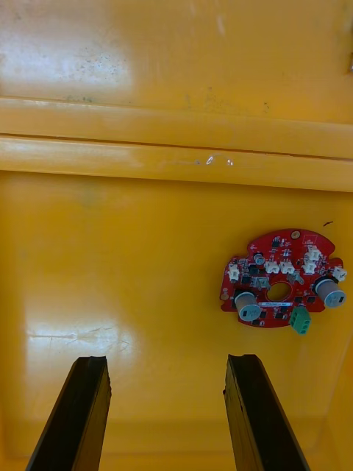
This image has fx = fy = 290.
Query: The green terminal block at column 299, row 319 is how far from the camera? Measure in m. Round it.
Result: I'd estimate 0.22 m.
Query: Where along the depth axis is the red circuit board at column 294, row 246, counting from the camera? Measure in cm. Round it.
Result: About 21 cm from the camera.
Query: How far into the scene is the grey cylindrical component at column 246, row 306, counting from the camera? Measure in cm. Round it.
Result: That's 21 cm.
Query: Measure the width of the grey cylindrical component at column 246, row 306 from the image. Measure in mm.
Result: About 15 mm.
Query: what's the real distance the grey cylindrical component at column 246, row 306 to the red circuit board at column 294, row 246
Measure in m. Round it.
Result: Close to 0.05 m.
